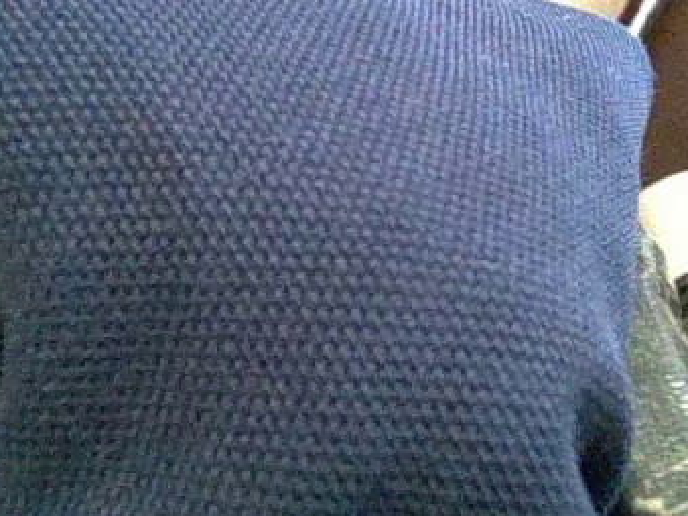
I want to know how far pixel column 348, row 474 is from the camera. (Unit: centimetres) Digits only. 5.4
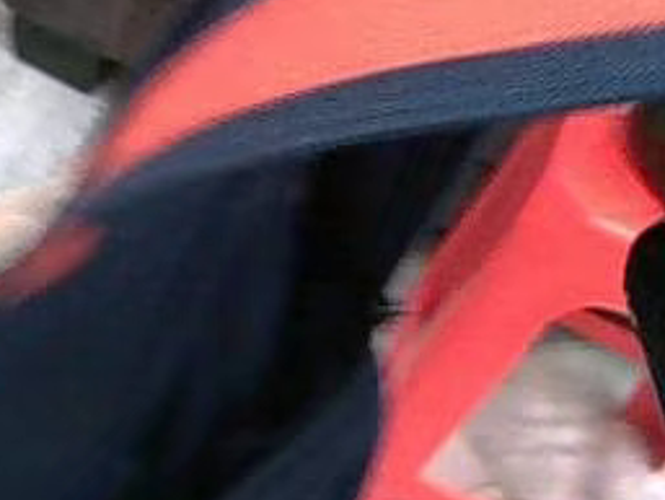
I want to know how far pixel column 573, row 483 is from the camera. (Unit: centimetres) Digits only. 110.4
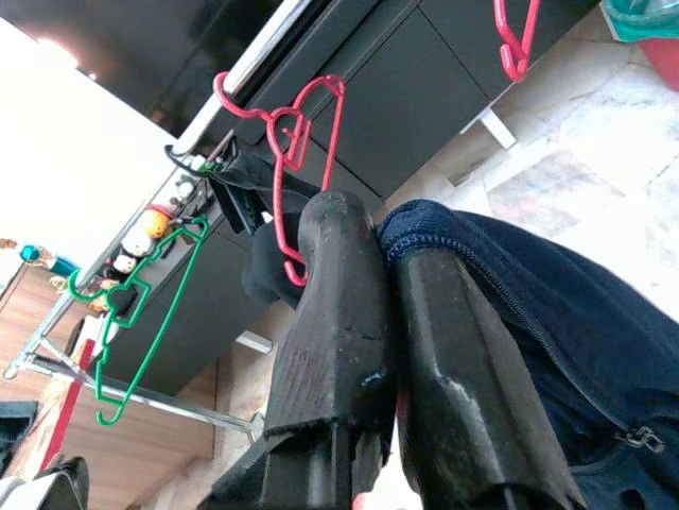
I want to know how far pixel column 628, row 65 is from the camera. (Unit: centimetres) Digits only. 102.7
